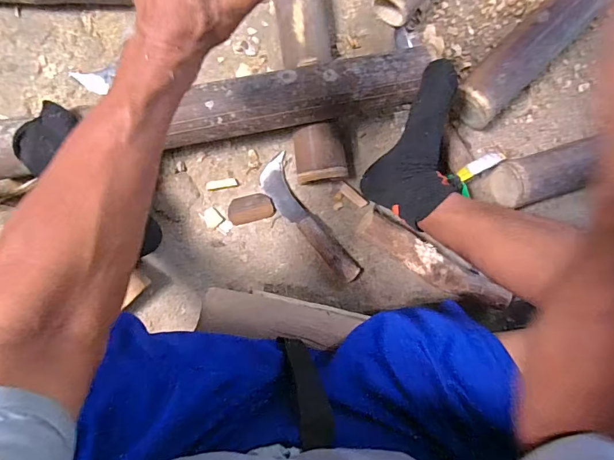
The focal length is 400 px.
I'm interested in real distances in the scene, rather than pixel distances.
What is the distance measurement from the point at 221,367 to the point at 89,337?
189mm

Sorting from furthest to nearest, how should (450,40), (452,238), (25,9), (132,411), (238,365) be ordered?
(450,40)
(25,9)
(452,238)
(238,365)
(132,411)

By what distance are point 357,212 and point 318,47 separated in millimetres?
270

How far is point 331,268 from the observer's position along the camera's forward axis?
2.237 feet

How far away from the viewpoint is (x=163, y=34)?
11.48 inches

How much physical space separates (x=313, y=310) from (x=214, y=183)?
268 millimetres

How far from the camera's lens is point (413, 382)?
0.427 metres

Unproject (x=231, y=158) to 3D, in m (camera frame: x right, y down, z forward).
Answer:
(-0.124, -0.119, 0.664)

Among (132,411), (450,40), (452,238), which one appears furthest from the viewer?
(450,40)

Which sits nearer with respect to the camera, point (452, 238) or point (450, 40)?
point (452, 238)

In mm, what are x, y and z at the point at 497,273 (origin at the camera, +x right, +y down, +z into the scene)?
(235, 54, 495)

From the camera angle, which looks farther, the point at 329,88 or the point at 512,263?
the point at 329,88

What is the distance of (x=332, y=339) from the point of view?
21.42 inches

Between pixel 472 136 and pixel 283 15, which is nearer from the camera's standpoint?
pixel 283 15

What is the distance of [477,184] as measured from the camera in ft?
2.376

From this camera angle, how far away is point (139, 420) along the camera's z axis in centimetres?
34.6

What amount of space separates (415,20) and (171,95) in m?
0.540

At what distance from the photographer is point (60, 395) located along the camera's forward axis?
0.240m

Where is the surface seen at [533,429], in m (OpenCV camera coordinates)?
(0.178, 0.157, 0.316)

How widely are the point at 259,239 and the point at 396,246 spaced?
22.6cm

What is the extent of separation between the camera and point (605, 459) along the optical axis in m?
0.260

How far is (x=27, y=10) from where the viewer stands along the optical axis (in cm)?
59.1

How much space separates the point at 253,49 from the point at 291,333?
0.449 meters
